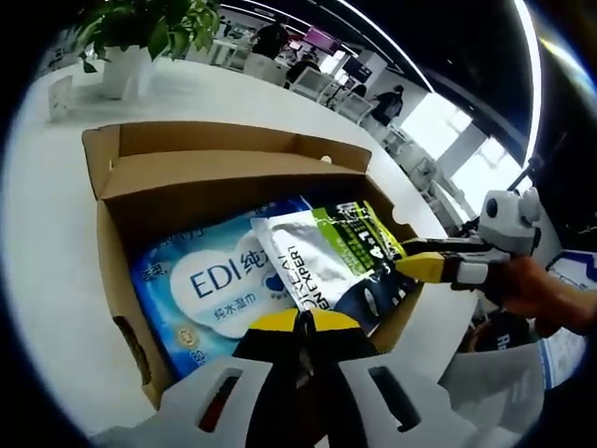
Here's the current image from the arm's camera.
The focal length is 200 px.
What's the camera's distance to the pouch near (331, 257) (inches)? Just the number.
6.1
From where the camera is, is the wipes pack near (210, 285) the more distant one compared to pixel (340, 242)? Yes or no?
No.
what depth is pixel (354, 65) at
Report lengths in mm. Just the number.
2782
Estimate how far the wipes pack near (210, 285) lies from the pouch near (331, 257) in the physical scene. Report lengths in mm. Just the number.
95
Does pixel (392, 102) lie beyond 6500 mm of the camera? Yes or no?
No.
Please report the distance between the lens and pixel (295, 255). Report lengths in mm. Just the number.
142
